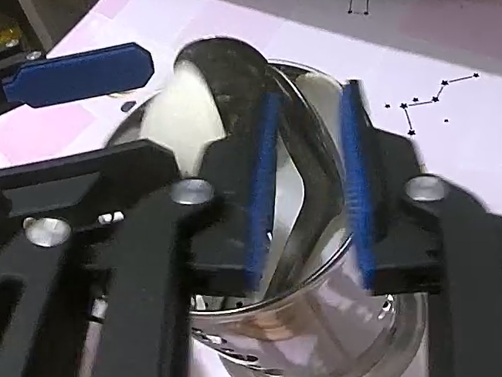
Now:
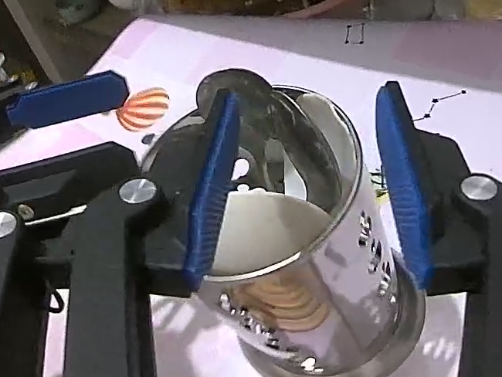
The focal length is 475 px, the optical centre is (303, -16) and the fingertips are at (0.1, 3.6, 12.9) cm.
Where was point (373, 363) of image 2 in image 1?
out of view
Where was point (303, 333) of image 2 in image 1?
[284, 342]
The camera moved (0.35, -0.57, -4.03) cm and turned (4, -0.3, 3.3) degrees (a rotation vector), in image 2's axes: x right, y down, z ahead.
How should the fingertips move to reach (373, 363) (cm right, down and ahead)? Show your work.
In image 1: out of view, so can't triangulate
Depth by eye ~ 21.1 cm
Right of the camera ~ 4.1 cm
Down from the camera ~ 22.2 cm
Offset = (right, down, depth) - fingertips = (4.1, 22.2, 21.1) - (0.1, 3.6, 12.9) = (4.0, 18.6, 8.2) cm
Between the fingers? no
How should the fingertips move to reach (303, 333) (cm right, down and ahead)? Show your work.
In image 1: (284, 342)
Lens distortion: too large to triangulate
Depth by eye ~ 16.3 cm
Right of the camera ~ 0.0 cm
Down from the camera ~ 14.9 cm
Offset = (right, down, depth) - fingertips = (0.0, 14.9, 16.3) - (0.1, 3.6, 12.9) = (-0.1, 11.3, 3.4) cm
Between the fingers? no
